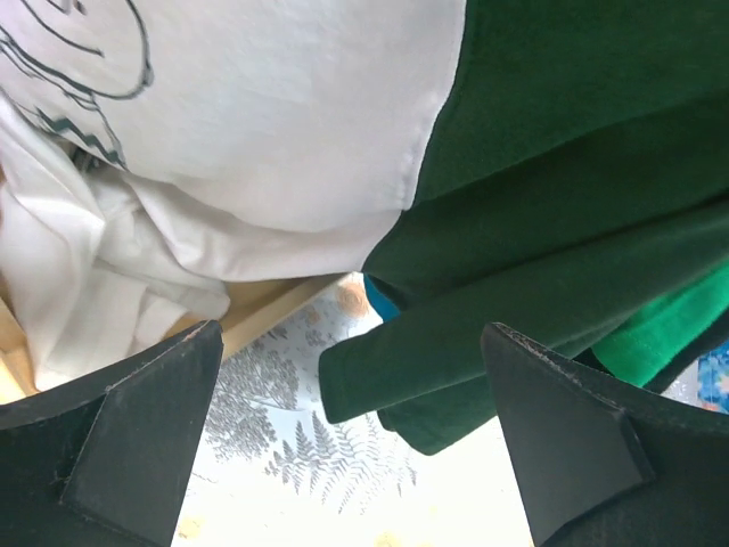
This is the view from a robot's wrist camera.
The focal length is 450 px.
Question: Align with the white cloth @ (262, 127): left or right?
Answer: Left

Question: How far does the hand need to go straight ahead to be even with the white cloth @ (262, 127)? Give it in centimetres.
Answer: 9.4cm

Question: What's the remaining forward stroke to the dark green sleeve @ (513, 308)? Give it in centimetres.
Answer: 2.5cm

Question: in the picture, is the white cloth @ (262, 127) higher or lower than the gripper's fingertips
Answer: Higher

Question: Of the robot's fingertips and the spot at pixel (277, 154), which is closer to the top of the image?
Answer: The spot at pixel (277, 154)

